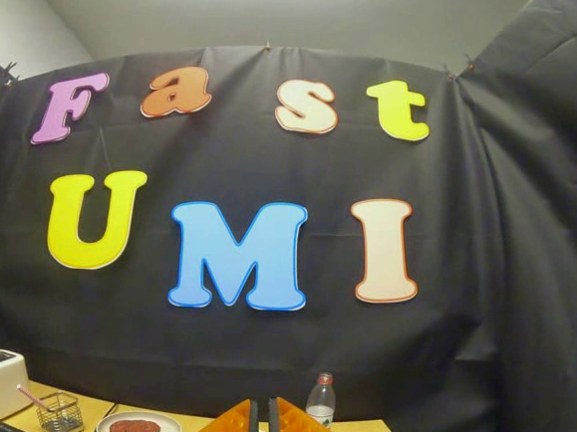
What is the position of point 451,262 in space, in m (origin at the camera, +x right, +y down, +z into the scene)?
(0.456, 0.126, 0.801)

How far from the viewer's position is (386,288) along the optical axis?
779 mm

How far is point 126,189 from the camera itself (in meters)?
0.822

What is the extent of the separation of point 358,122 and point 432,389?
2.980ft

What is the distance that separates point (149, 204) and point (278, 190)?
1.161 ft

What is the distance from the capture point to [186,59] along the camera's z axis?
100.8cm

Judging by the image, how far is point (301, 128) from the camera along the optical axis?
3.056ft

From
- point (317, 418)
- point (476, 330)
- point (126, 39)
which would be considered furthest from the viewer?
point (126, 39)

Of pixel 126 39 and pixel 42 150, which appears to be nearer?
pixel 42 150

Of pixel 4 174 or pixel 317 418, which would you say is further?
pixel 4 174

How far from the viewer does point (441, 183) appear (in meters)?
0.873

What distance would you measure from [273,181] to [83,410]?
2.938 feet

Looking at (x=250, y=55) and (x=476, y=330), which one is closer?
(x=476, y=330)

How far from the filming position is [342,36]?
6.532 ft

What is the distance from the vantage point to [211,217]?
2.701 feet

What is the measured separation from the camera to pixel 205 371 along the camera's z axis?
2.346 feet

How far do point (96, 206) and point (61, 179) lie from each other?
7.02 inches

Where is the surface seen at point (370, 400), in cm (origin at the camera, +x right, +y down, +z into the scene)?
(23.4, 54.2, 70.1)

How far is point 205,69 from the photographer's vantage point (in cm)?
99.1

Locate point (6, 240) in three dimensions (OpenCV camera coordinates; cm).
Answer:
(-90.8, 3.9, 74.3)

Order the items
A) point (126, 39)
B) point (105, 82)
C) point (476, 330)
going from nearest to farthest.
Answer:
point (476, 330), point (105, 82), point (126, 39)

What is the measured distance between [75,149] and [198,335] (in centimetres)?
76.8

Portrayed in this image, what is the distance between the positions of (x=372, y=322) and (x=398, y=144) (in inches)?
23.30
